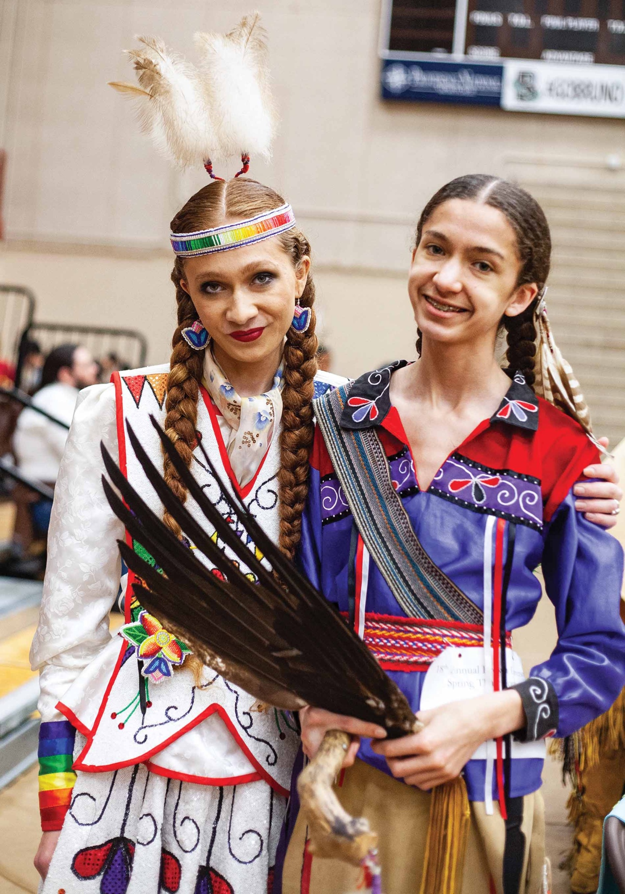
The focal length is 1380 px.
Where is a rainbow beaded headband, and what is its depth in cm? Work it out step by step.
Location: (233, 233)
Edges: (173, 250), (294, 217)
Size in the image = √((294 − 173)² + (250 − 217)²) = 125 px
Actual size ≈ 17.2 cm
Depth = focal length × actual size ÷ size in the image = 1380 × 17.2 ÷ 125 = 189.9 cm
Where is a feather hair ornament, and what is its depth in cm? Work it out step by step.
Location: (206, 97)
Edges: (111, 86), (272, 98)
Size in the image = √((272 − 111)² + (98 − 86)²) = 161 px
Actual size ≈ 23.1 cm
Depth = focal length × actual size ÷ size in the image = 1380 × 23.1 ÷ 161 = 198.0 cm
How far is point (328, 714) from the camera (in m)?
1.656
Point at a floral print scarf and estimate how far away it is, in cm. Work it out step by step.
Location: (245, 418)
Edges: (211, 350), (256, 472)
Size in the image = √((256 − 211)² + (472 − 350)²) = 130 px
Actual size ≈ 18.2 cm
Depth = focal length × actual size ÷ size in the image = 1380 × 18.2 ÷ 130 = 193.2 cm
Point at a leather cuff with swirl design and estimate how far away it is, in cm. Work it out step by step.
Location: (537, 710)
Edges: (536, 740), (537, 677)
Size in the image = √((537 − 536)² + (740 − 677)²) = 63 px
Actual size ≈ 7.7 cm
Depth = focal length × actual size ÷ size in the image = 1380 × 7.7 ÷ 63 = 168.7 cm
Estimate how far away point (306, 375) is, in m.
1.981
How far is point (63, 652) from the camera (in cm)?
193.9
